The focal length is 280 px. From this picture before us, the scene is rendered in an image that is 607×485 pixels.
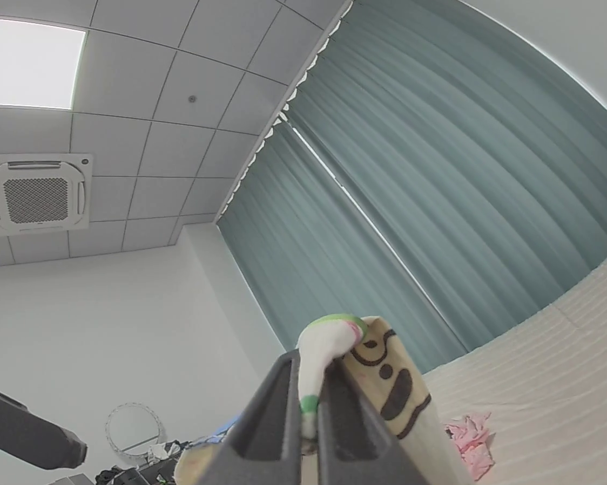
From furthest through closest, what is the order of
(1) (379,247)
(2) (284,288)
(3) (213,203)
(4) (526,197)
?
(3) (213,203) > (2) (284,288) > (1) (379,247) > (4) (526,197)

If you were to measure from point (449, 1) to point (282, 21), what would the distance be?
1.251m

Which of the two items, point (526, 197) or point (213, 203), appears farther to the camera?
point (213, 203)

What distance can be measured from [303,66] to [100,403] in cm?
353.3

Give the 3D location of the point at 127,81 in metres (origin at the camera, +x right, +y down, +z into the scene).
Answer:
(-1.216, -1.066, 1.511)

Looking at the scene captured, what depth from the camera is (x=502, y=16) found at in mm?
1091

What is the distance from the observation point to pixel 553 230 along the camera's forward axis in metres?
1.295

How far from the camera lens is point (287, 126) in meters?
2.511

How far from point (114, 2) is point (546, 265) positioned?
296.9 centimetres

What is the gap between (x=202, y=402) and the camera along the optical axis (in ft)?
8.195

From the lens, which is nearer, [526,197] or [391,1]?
[526,197]

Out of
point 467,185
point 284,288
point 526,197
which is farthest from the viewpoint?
point 284,288

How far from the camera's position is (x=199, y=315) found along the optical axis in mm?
3066

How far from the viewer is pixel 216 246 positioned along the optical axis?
3.333 meters

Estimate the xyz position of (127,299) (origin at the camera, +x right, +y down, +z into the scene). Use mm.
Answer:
(-1874, 647, 2698)

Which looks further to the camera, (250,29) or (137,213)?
(137,213)

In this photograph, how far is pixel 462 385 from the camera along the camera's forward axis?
1149 millimetres

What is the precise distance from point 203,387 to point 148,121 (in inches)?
99.20

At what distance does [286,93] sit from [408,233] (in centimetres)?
169.4

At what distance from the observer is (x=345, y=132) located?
211.8 cm

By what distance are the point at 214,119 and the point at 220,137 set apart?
0.225 metres

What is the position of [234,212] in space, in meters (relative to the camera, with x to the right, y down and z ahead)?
(-0.831, -0.352, 3.275)

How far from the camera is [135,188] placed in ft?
7.686
